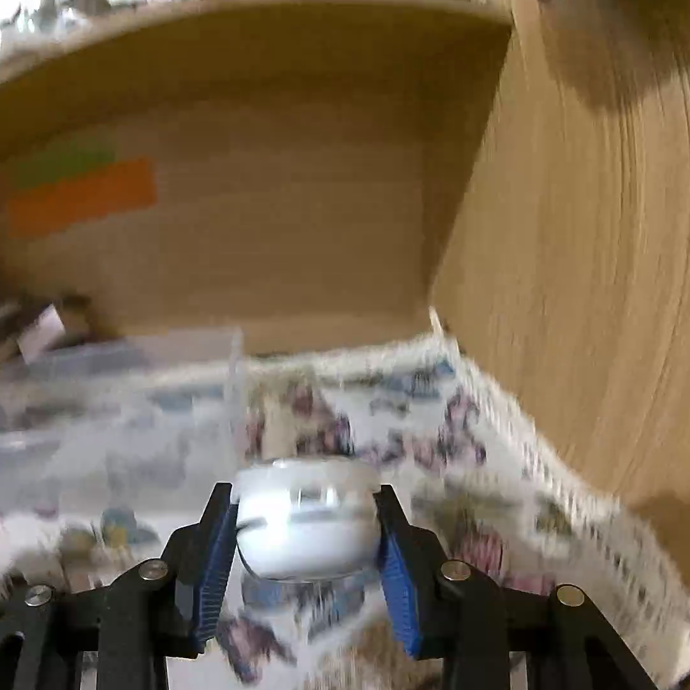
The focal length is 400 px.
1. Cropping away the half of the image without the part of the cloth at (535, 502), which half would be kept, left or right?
Right
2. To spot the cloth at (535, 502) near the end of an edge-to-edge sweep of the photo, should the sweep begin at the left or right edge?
Left
